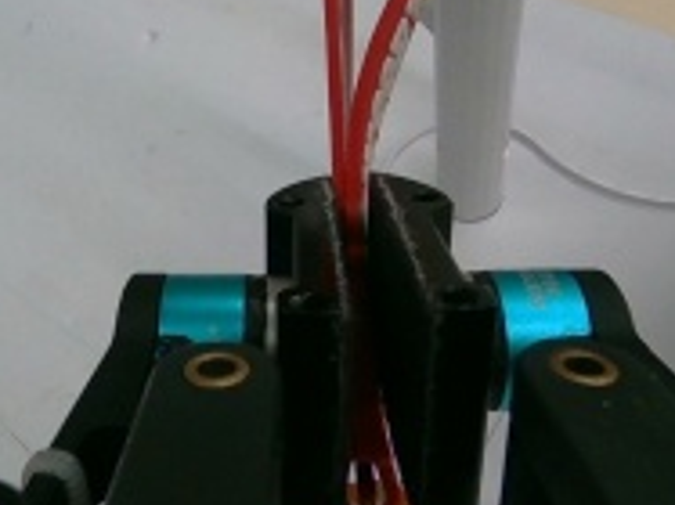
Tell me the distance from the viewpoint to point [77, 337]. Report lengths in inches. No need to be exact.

Its depth is about 10 in.

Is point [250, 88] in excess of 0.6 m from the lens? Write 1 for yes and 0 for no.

0

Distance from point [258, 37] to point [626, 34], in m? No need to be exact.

Estimated: 0.13 m.

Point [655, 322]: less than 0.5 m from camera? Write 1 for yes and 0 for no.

1

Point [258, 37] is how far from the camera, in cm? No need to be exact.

The camera is 30 cm from point [258, 37].

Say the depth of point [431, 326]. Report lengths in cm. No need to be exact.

About 8 cm from the camera.

